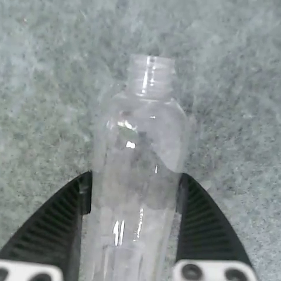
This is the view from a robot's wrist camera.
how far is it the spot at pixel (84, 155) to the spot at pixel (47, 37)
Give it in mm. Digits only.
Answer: 58
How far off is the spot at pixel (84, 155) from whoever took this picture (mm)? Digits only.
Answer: 135
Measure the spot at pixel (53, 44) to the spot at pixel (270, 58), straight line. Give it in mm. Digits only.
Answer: 101
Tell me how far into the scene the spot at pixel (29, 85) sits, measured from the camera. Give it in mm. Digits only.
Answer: 122
